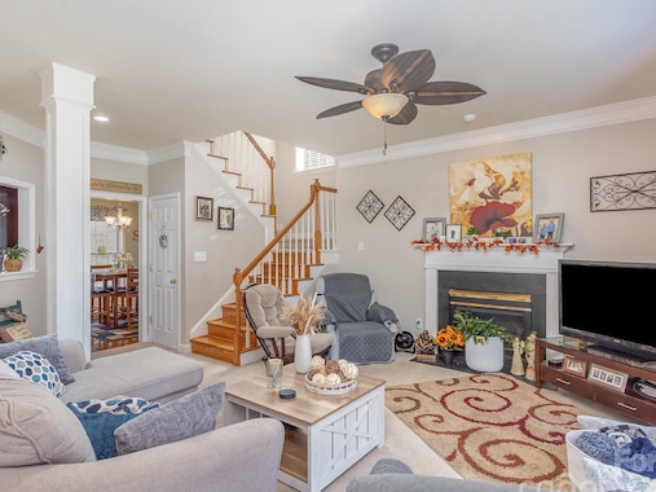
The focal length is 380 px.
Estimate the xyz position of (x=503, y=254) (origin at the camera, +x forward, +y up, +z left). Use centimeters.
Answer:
(415, -9, -193)

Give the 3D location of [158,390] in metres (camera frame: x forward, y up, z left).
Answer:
(2.56, -0.96, 1.13)

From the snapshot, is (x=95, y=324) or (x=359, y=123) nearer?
(x=359, y=123)

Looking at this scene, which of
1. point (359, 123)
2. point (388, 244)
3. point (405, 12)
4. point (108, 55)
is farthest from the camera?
point (388, 244)

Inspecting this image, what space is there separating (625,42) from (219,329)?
470 cm

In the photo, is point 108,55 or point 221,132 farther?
point 221,132

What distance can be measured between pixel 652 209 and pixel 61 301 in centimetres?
495

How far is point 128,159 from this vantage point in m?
5.21

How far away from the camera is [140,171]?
534cm

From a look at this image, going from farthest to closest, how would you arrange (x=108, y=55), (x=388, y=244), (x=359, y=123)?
(x=388, y=244) > (x=359, y=123) > (x=108, y=55)

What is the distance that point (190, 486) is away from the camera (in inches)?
46.7

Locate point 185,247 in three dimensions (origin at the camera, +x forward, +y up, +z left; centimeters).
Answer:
(488, -3, 181)

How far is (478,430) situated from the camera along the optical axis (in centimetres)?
265

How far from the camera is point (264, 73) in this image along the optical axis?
9.54 ft

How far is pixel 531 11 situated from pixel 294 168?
4793mm

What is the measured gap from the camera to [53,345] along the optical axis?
98.5 inches

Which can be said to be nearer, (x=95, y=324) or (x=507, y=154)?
(x=507, y=154)

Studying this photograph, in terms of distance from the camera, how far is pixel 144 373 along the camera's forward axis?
2582 mm

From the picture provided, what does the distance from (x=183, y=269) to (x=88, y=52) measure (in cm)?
279

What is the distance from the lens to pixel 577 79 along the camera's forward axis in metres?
2.99

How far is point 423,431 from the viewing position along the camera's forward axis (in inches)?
105

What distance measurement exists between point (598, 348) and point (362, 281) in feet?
8.53

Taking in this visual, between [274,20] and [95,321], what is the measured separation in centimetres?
662
